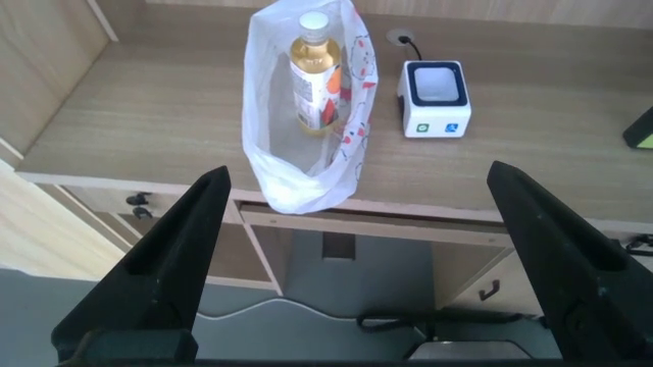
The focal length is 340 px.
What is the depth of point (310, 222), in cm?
58.0
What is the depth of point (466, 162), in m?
0.504
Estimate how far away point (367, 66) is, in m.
0.506
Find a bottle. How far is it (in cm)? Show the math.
Position in the image: (316, 71)
Edges: (292, 73), (341, 73)
Size in pixels = 341 - 292 = 49 px
Physical size: about 6.5 cm
Distance = focal length * physical size / size in pixels = 340 * 6.5 / 49 = 45.1 cm
